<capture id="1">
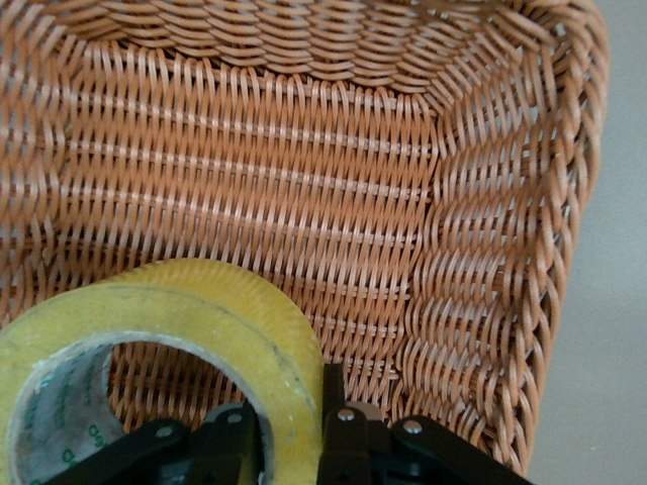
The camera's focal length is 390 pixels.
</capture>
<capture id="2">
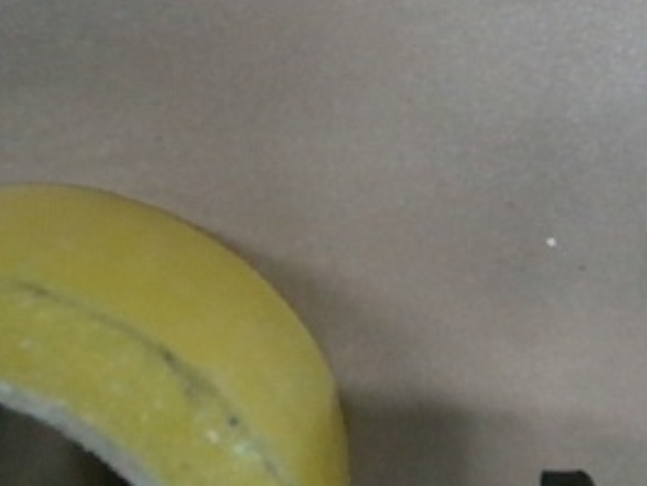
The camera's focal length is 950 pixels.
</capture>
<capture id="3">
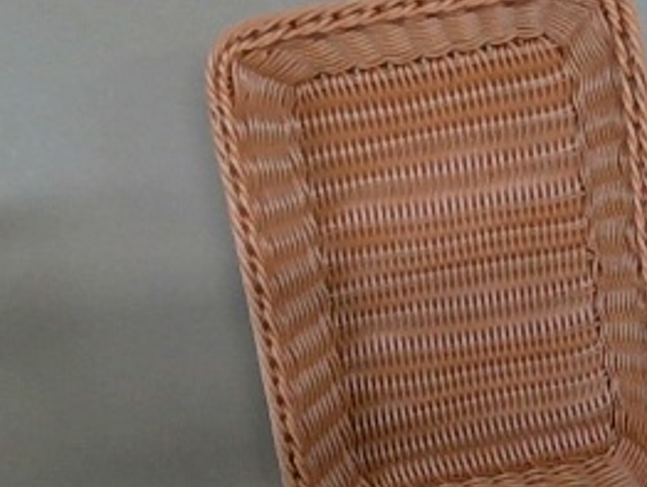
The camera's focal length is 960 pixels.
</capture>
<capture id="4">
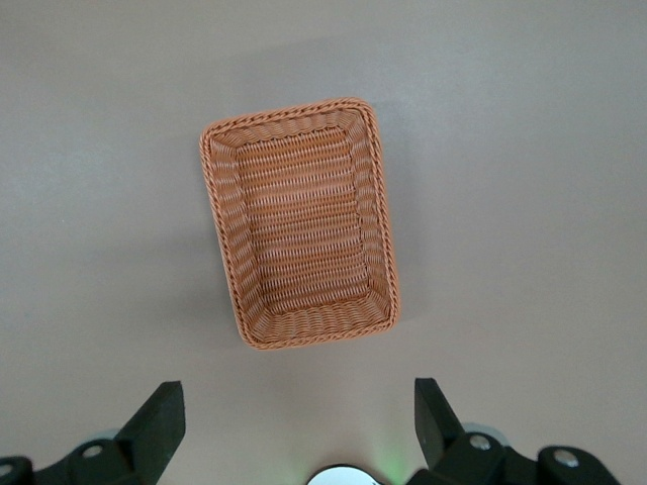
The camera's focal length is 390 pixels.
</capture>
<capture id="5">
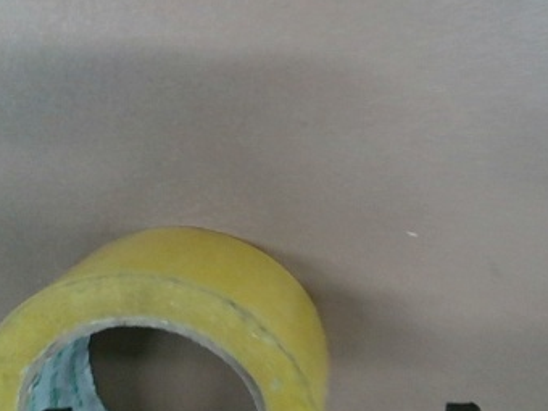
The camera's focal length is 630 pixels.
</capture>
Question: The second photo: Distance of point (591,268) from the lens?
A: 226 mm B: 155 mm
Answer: B: 155 mm

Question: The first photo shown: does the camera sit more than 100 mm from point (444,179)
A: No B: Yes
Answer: B: Yes

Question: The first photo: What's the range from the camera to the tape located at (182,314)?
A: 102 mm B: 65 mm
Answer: A: 102 mm

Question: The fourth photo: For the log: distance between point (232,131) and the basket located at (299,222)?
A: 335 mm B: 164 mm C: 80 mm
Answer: B: 164 mm

